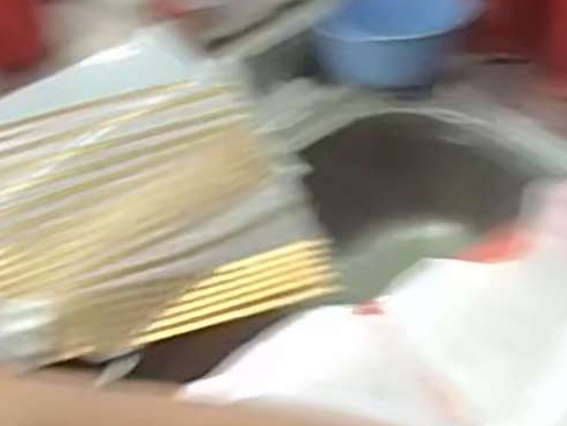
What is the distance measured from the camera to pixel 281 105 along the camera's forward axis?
0.664m

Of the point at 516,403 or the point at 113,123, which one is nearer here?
the point at 516,403

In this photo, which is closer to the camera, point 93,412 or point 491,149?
point 93,412

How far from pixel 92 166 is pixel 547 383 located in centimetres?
34.7

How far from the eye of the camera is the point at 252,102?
2.173 ft

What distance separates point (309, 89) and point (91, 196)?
0.198 metres

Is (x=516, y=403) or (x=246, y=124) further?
(x=246, y=124)

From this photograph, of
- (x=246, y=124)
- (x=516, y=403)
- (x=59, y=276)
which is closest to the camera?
(x=516, y=403)

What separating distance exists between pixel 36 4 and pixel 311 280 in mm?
346

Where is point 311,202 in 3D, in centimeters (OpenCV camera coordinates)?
(2.1, -0.9, 64.0)

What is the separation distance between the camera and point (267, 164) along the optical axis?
0.648 m

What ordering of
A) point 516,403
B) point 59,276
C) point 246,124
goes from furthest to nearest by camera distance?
point 246,124, point 59,276, point 516,403

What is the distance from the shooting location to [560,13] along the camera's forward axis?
62.1 cm

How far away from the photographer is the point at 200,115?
0.654m

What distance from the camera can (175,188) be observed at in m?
0.637

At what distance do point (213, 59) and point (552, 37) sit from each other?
0.263m

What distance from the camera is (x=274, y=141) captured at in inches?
25.66

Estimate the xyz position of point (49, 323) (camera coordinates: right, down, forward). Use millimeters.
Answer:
(-143, 66, 503)

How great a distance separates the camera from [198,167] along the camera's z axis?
25.36 inches

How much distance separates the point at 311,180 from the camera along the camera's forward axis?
2.113ft

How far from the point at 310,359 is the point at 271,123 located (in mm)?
227

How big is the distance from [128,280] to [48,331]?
0.097 m

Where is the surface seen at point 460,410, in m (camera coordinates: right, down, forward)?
(0.096, 0.106, 0.469)
